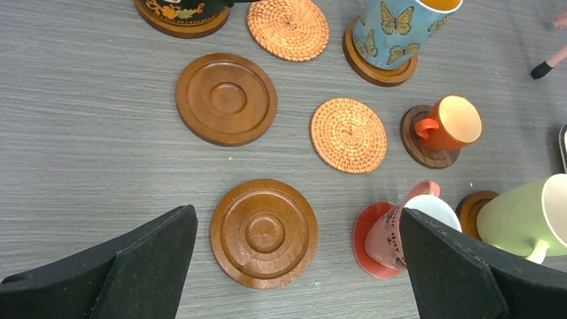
Which side of the green mug located at (539, 222) is the inner side, facing the orange cup located at (450, 128), in the image, left or right?
left
To approach the orange cup located at (450, 128), should a gripper at the image's centre head right or left in the picture?
right
Which vertical line of a 3x3 composition grid lies closer to the red coaster located at (375, 272): left or right?
right
Would the part of the red coaster located at (375, 272) be in the half of this photo touching the neighbouring image if the neighbour went on the left?
no
